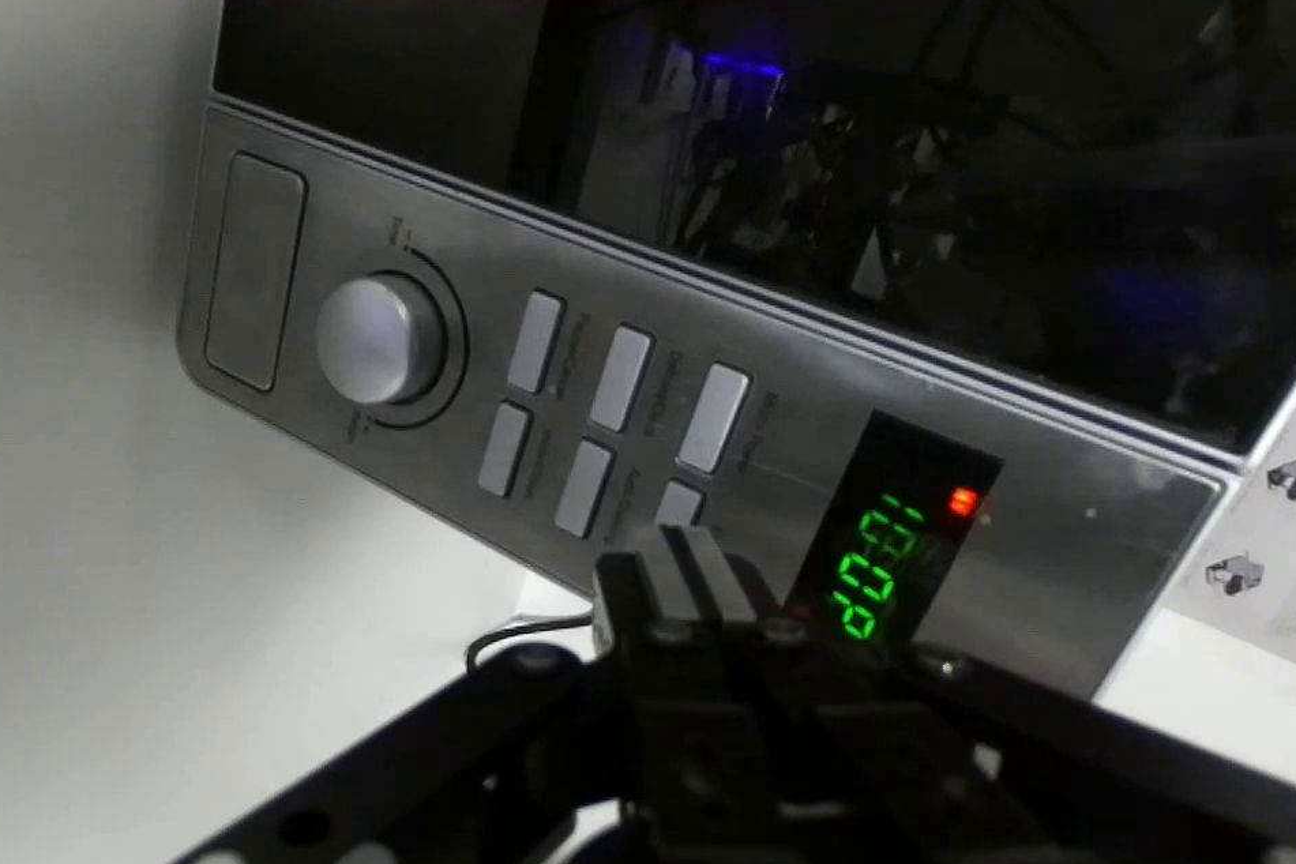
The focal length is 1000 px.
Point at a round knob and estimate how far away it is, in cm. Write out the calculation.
Location: (379, 340)
Endpoints: (377, 275), (386, 405)
Size in the image = √((386 - 377)² + (405 - 275)²) = 130 px
Physical size ≈ 3.2 cm
Depth = focal length × physical size / size in the image = 1000 × 3.2 / 130 = 24.6 cm
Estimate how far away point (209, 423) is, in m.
0.36
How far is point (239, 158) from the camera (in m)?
0.27
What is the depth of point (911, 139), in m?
0.18
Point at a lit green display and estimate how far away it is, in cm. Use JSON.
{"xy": [894, 532], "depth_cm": 20.1}
